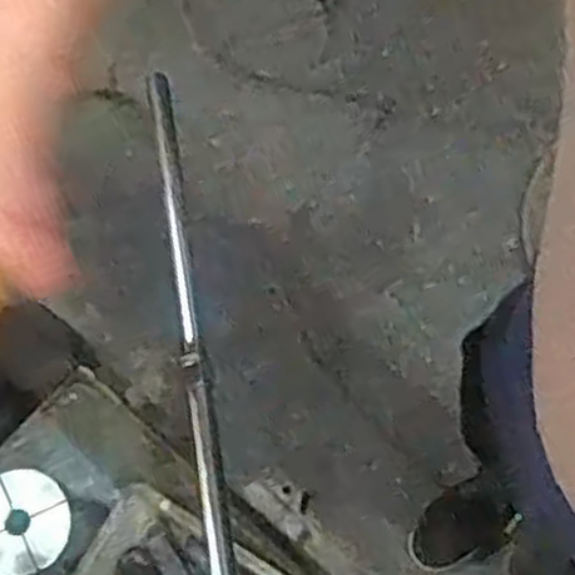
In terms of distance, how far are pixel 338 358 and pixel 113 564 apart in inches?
33.73

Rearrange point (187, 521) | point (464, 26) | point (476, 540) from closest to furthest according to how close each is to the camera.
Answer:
point (187, 521), point (476, 540), point (464, 26)

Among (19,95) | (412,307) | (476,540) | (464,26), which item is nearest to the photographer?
(19,95)

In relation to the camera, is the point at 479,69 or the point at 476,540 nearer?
the point at 476,540

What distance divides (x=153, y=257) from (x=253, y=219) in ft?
0.633

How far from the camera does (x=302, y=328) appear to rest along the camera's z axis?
1.520 metres

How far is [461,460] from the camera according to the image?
138.8cm

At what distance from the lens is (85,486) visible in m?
0.694

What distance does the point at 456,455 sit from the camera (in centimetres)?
138.4

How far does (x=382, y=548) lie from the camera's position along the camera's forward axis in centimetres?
134.9

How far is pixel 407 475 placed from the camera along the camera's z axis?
1392mm

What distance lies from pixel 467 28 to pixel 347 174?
326 millimetres

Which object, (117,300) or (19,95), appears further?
(117,300)

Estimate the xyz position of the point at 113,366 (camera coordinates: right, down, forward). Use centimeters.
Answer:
(-27.5, 12.9, 150.3)

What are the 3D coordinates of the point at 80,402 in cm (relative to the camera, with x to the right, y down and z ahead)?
(-15.7, 8.9, 71.7)

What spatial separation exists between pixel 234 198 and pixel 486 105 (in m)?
0.454

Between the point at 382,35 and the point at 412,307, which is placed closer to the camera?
the point at 412,307

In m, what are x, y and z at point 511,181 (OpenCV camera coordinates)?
(0.374, -0.175, 1.546)

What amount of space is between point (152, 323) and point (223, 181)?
0.289 m

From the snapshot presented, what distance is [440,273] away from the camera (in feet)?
4.928

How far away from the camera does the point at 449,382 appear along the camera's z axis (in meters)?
1.434

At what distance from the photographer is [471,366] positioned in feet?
4.668

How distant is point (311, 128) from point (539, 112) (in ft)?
1.272
